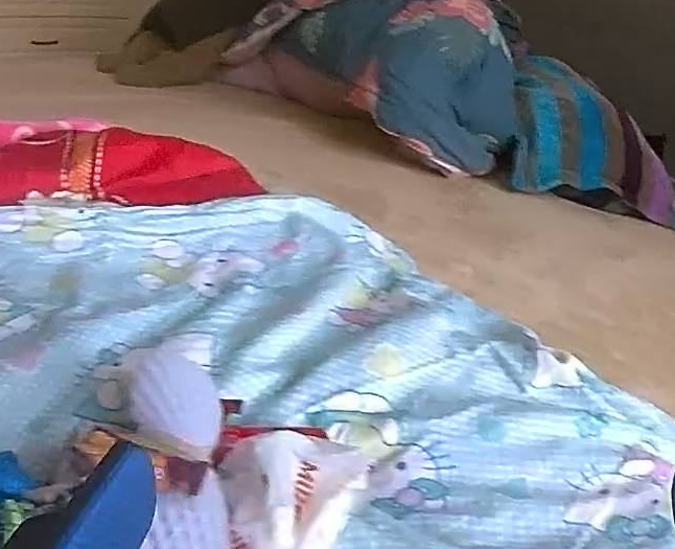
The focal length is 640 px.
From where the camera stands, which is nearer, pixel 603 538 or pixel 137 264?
pixel 603 538

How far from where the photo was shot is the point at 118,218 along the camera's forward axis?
1.983ft

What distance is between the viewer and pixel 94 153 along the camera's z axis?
0.71 metres

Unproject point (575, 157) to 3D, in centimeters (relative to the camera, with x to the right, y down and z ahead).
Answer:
(44.8, -22.4, 114.6)

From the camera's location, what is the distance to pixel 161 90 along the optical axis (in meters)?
1.49

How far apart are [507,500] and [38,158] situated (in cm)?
64.2

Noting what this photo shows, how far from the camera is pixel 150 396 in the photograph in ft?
1.04

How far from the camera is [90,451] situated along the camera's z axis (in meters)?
0.28

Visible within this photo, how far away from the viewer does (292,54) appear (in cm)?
151.8

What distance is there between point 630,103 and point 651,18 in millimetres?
265

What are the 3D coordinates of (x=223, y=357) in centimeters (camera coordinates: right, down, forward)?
(-8.2, 5.8, 45.0)

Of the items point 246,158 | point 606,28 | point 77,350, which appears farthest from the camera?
point 606,28

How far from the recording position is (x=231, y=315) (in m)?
0.51

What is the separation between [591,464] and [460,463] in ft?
0.32

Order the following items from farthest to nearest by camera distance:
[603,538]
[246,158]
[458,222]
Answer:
1. [246,158]
2. [458,222]
3. [603,538]

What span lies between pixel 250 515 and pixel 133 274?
1.085ft

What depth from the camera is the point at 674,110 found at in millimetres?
1504

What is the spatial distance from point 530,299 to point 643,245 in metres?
0.42

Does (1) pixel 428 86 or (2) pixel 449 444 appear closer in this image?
(2) pixel 449 444

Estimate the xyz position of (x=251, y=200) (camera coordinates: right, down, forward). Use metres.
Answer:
(-0.094, -0.079, 0.686)

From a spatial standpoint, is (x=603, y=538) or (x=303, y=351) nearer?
(x=603, y=538)

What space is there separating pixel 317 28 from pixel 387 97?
431 mm

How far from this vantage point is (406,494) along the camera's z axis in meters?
0.38
